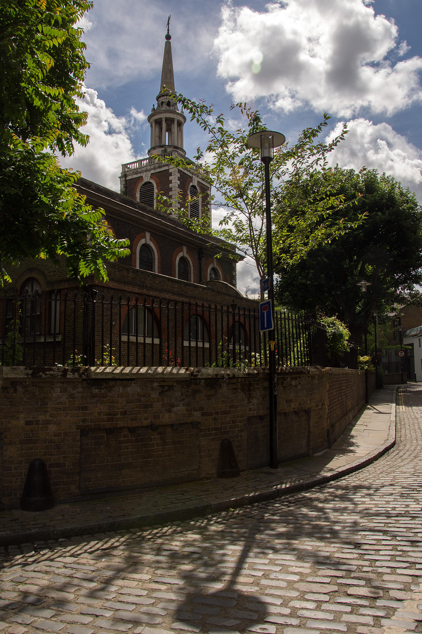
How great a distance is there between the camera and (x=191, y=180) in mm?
35471

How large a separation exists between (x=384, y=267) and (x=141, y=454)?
2694cm

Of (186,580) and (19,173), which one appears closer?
(186,580)

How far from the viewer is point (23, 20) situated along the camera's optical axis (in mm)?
5427

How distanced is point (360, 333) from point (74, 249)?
29.5 metres

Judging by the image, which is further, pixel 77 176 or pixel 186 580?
pixel 77 176

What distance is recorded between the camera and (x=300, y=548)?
14.2ft

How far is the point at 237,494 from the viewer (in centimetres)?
630

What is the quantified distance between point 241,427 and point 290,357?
7.43ft

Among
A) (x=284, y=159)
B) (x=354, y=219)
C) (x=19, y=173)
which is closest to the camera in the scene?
(x=19, y=173)

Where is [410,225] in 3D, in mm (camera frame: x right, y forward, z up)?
(12726, 28749, 5823)

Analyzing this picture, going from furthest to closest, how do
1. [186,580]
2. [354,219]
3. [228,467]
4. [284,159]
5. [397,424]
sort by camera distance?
[354,219], [397,424], [284,159], [228,467], [186,580]

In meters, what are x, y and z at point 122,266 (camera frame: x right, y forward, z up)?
(-3.31, 16.83, 1.90)

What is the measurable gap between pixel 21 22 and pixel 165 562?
20.3 feet

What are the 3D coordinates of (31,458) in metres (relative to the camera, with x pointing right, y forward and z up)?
(-2.26, 5.70, -1.77)

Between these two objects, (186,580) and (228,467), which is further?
(228,467)

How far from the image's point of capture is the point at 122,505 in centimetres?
575

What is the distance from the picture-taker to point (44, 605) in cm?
327

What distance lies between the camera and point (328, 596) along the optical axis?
3.25 meters

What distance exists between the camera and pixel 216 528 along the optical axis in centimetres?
514

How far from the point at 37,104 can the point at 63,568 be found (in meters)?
5.56

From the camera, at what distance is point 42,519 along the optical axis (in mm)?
5201

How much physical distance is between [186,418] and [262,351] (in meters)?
5.70
